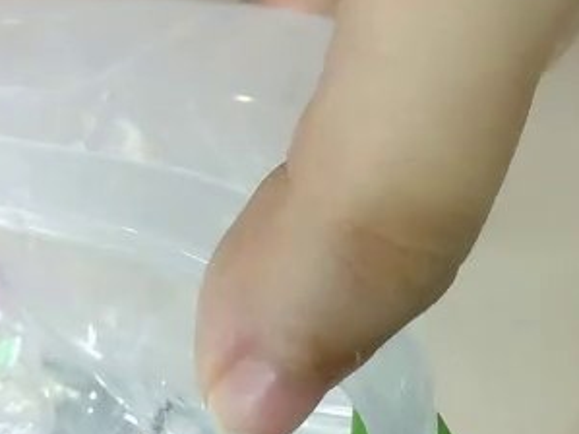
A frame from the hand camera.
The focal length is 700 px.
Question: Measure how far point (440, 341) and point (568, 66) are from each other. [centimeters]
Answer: 21.1 centimeters

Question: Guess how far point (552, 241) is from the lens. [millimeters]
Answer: 357 millimeters

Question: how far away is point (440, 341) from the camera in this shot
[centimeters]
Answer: 43.8 centimeters

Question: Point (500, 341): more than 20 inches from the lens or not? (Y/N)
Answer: N

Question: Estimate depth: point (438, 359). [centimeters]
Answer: 45.0 centimeters

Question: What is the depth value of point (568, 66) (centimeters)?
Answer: 28.9 centimeters

